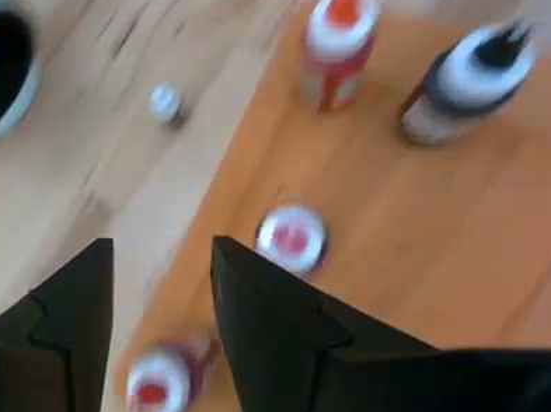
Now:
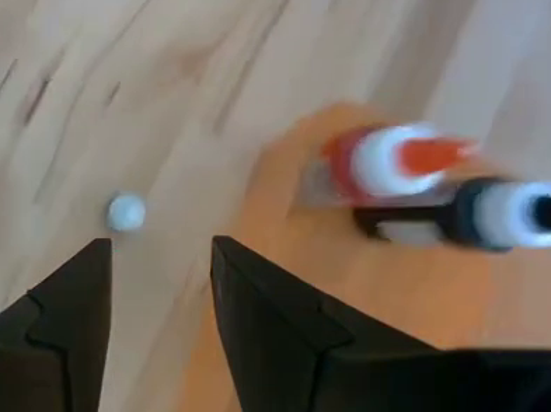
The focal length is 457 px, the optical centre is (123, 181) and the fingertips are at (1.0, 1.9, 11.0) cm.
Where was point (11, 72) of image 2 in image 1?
[111, 20]
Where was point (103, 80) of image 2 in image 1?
[173, 20]
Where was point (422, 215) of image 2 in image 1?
[416, 94]
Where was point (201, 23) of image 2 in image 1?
out of view
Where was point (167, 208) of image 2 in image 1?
[213, 110]
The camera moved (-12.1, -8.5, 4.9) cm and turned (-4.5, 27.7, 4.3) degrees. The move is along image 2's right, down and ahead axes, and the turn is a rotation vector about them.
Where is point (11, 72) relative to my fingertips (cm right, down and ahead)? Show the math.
In image 1: (111, 20)
Lens distortion: small
Corrected for the turn = (111, 20) rotated by (4.5, -27.7, -4.3) degrees = (-155, -40)
Parallax in x = -155 − 11 = -166 px
Pixels from centre = -155 − 123 = -278 px
Depth = (focal length × move right − pixels from centre × move ahead) / parallax = (457 × (-12.1) − (-278) × 4.9) / (-166) = (-5529.7 − (-1362.2)) / (-166) = -4167.5 / (-166) = 25.1 cm
Right of the camera = (x − centre x) × depth / focal length = (11 − 123) × 25.1 / 457 = -6.2 cm
Down from the camera = (y − centre y) × depth / focal length = (72 − 181) × 25.1 / 457 = -6.0 cm
Offset = (right, down, depth) − fingertips = (-6.2, -6.0, 25.1) − (1.0, 1.9, 11.0) = (-7.2, -7.9, 14.1) cm
Between the fingers? no
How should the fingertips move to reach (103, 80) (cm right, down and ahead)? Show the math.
In image 1: (173, 20)
Lens distortion: small
Corrected for the turn = (173, 20) rotated by (4.5, -27.7, -4.3) degrees = (-75, -31)
Parallax in x = -75 − 103 = -178 px
Pixels from centre = -75 − 123 = -198 px
Depth = (focal length × move right − pixels from centre × move ahead) / parallax = (457 × (-12.1) − (-198) × 4.9) / (-178) = (-5529.7 − (-970.2)) / (-178) = -4559.5 / (-178) = 25.6 cm
Right of the camera = (x − centre x) × depth / focal length = (103 − 123) × 25.6 / 457 = -1.1 cm
Down from the camera = (y − centre y) × depth / focal length = (80 − 181) × 25.6 / 457 = -5.7 cm
Offset = (right, down, depth) − fingertips = (-1.1, -5.7, 25.6) − (1.0, 1.9, 11.0) = (-2.1, -7.6, 14.6) cm
Between the fingers? no
